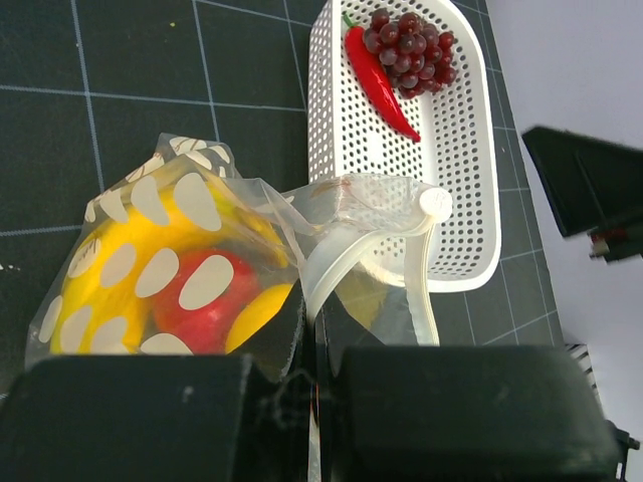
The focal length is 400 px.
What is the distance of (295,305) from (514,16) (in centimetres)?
83.1

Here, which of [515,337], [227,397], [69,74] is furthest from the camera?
[515,337]

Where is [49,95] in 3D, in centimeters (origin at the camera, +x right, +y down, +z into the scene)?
(-20.9, -11.3, 29.9)

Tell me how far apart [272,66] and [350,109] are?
0.334 feet

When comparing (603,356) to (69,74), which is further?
(603,356)

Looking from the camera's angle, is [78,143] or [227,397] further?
[78,143]

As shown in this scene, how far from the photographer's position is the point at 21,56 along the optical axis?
29.3 cm

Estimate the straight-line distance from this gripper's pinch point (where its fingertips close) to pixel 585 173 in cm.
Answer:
19.6

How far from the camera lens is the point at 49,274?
0.921ft

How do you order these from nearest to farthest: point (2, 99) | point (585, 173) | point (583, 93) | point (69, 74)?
1. point (585, 173)
2. point (2, 99)
3. point (69, 74)
4. point (583, 93)

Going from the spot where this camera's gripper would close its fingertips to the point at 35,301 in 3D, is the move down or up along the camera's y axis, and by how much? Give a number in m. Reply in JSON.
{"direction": "down", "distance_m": 0.023}

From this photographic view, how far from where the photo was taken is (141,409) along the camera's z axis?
0.031 m

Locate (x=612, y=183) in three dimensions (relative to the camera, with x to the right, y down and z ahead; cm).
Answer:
(17.1, -3.5, 23.0)

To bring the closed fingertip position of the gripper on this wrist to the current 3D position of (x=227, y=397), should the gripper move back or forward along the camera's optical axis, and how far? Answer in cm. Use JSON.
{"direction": "back", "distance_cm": 11.6}

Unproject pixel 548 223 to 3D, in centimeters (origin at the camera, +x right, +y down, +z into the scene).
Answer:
(40.5, -3.6, 70.4)

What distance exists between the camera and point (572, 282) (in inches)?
27.74

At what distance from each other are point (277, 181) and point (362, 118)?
0.148m

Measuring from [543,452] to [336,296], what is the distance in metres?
0.100

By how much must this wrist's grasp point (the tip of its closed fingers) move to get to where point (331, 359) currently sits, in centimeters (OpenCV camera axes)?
(0.5, 0.5, -7.2)

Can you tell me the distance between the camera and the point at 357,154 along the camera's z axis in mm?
461

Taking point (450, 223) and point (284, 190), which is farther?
point (450, 223)

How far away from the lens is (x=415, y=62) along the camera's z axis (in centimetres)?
44.4

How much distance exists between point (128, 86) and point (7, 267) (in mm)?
171

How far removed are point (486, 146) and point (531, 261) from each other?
0.908ft

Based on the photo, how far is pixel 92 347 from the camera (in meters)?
0.217

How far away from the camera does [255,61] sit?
1.345 ft

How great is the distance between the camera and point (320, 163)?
0.379 m
